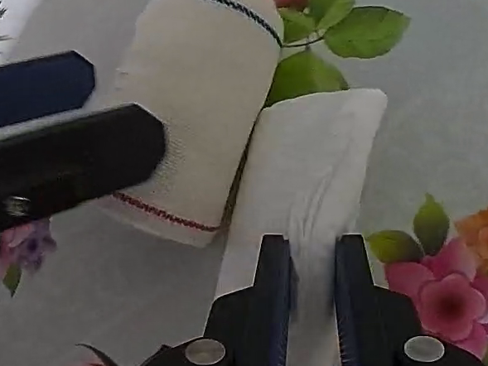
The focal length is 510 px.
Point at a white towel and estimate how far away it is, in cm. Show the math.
Position in the image: (200, 59)
Edges: (115, 76), (253, 124)
Apparent span = sqrt((253 - 115)^2 + (124 - 76)^2) = 146 px
Real span: about 4.0 cm
Distance = focal length * real span / apparent span = 510 * 4.0 / 146 = 14.0 cm
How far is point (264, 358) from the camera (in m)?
0.079
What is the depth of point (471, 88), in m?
0.162
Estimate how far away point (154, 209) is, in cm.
12.6
